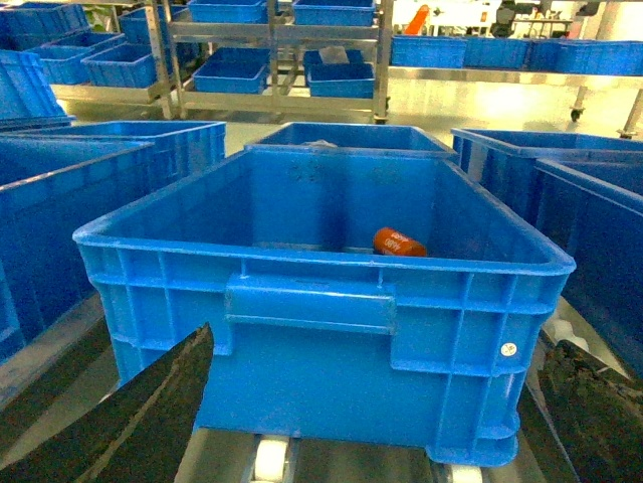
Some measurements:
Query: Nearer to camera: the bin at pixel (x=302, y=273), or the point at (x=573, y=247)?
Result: bin at pixel (x=302, y=273)
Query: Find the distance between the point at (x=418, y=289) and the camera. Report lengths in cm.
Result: 24.6
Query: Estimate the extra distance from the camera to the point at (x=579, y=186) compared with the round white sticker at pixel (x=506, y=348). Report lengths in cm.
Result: 24.5
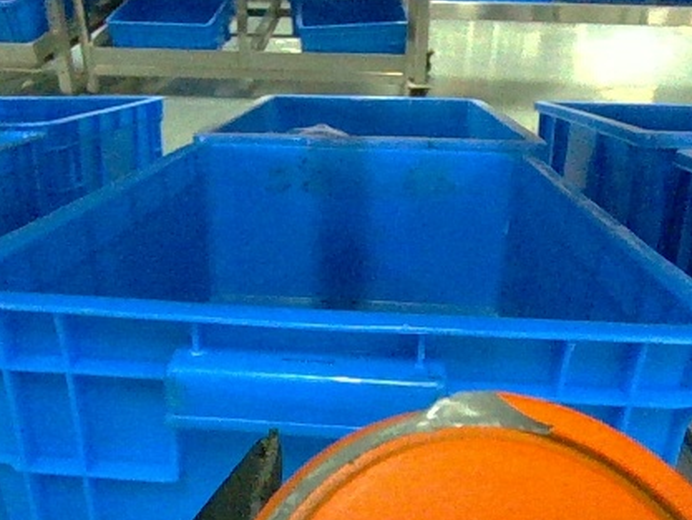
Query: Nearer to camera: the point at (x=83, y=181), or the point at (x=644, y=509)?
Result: point at (x=644, y=509)
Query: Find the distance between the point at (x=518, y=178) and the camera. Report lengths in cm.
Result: 61.3
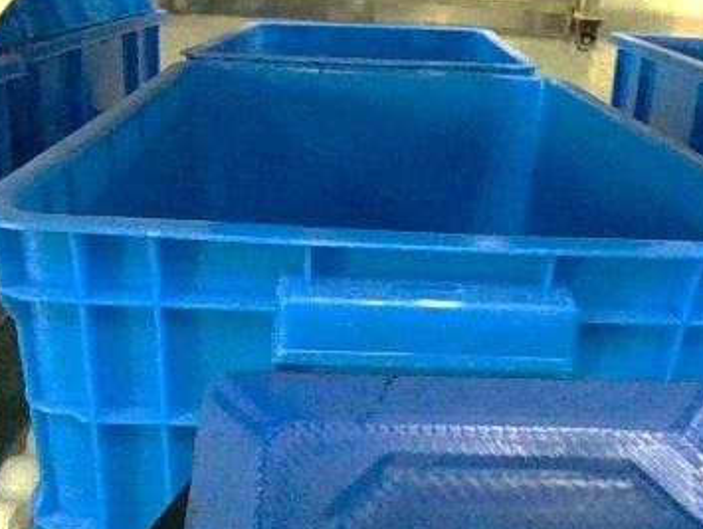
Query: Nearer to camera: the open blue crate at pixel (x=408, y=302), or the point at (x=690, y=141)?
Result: open blue crate at pixel (x=408, y=302)
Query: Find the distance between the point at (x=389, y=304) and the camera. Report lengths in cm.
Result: 26.5
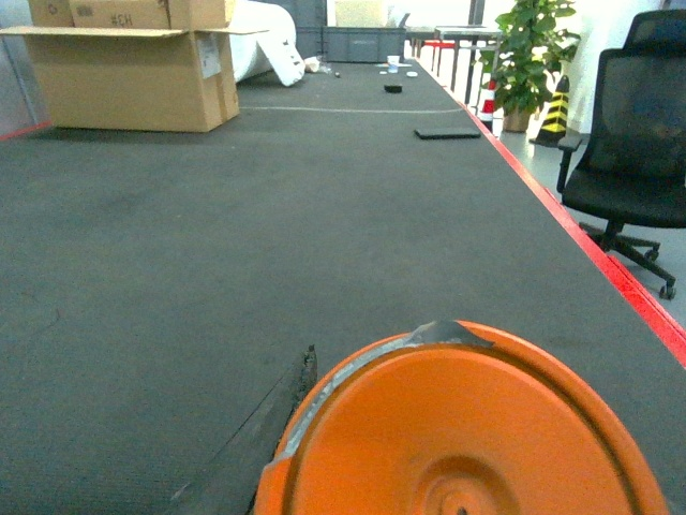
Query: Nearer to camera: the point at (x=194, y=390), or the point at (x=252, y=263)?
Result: point at (x=194, y=390)
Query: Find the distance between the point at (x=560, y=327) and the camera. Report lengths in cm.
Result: 47.0
